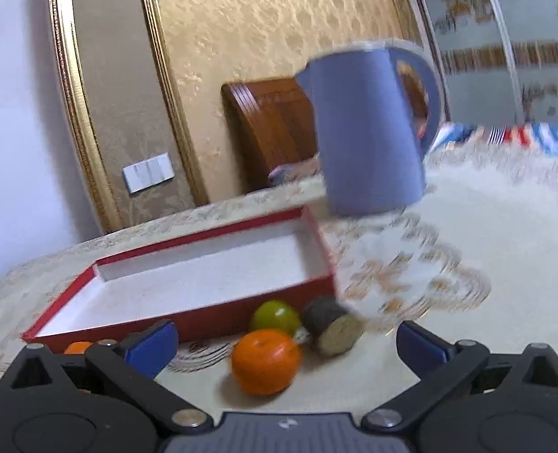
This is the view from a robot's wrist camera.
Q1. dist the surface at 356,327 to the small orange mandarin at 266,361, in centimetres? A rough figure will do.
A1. 6 cm

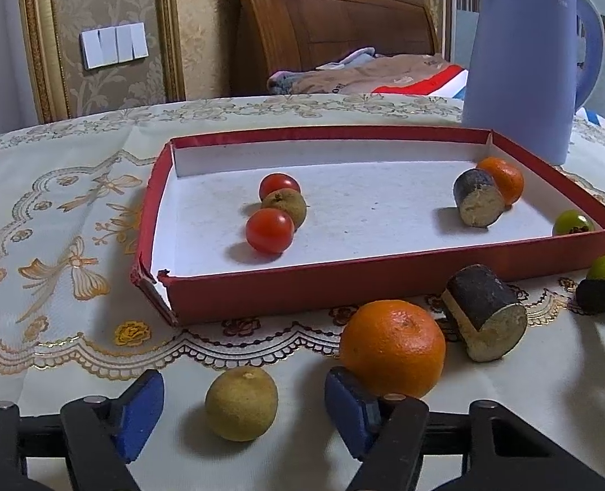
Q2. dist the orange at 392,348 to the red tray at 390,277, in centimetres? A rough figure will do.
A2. 6 cm

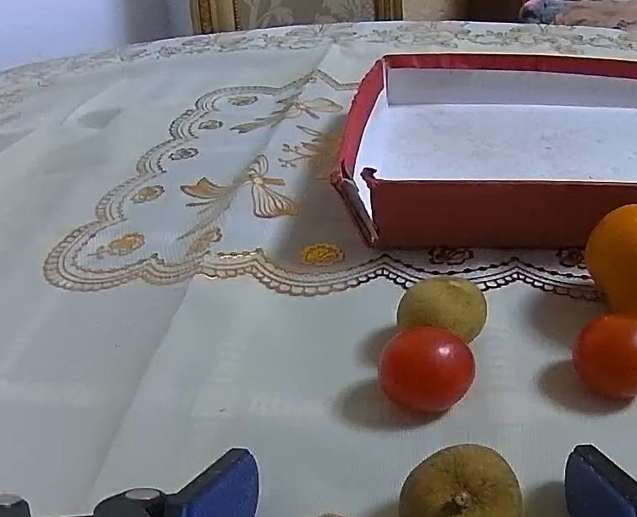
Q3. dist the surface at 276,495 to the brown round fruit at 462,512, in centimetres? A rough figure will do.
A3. 5 cm

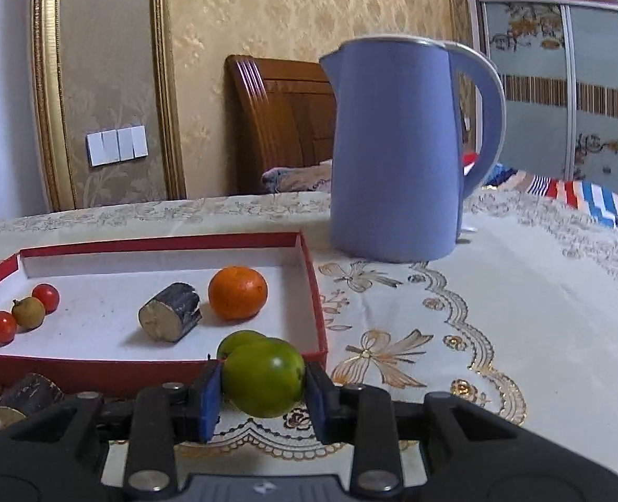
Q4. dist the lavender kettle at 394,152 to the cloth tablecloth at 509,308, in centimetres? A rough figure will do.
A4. 18 cm

